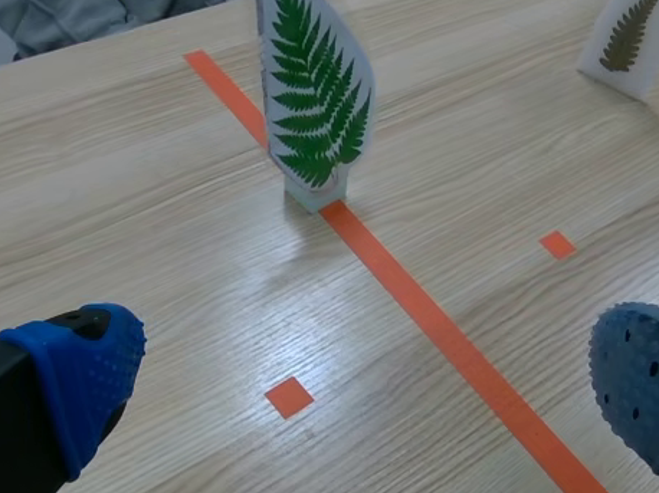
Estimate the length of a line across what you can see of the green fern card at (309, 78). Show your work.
Real span ≈ 5.8 cm
Endpoints: (262, 83), (371, 73)
Span in pixels = √((371 - 262)² + (83 - 73)²) = 109 px
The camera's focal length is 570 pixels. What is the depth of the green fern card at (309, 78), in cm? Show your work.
Depth = focal length · real span / span in pixels = 570 · 5.8 / 109 = 30.3 cm
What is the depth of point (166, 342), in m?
0.318
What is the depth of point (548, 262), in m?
0.358
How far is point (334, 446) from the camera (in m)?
0.289
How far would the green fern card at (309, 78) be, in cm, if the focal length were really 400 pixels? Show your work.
Depth = focal length · real span / span in pixels = 400 · 5.8 / 109 = 21.3 cm
